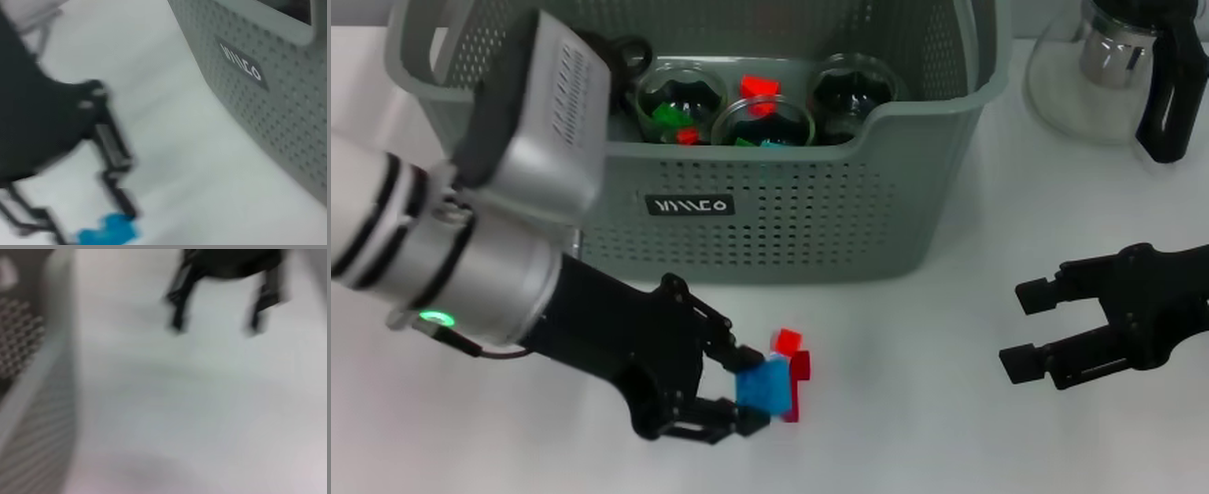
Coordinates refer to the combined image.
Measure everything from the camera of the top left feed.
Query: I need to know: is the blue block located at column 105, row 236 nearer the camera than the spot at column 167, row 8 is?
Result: yes
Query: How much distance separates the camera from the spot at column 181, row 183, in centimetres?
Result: 43.7
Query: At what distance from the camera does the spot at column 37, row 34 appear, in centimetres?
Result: 73.0
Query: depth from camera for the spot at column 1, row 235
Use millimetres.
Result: 477
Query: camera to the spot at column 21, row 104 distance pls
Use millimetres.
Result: 318
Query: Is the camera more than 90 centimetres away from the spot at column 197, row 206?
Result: no
